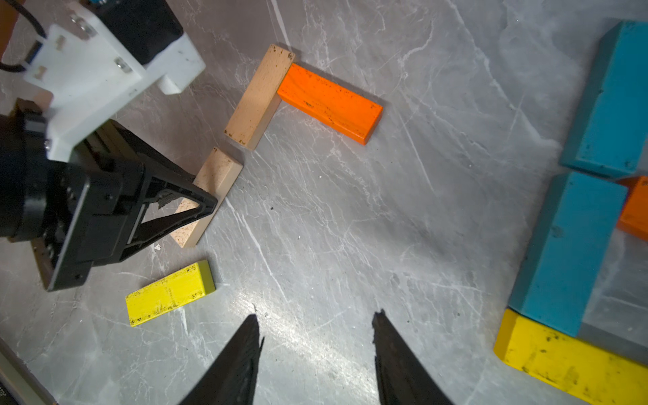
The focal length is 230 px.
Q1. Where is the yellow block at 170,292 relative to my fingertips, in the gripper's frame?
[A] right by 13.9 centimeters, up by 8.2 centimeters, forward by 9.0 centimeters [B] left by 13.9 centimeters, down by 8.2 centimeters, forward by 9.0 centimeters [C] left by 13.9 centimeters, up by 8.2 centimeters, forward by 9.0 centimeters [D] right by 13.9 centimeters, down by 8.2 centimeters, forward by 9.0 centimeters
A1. [B]

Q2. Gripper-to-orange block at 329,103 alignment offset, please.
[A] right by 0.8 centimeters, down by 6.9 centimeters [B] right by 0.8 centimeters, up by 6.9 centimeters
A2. [B]

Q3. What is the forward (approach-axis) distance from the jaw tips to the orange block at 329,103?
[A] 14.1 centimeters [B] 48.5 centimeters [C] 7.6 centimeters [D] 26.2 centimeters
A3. [A]

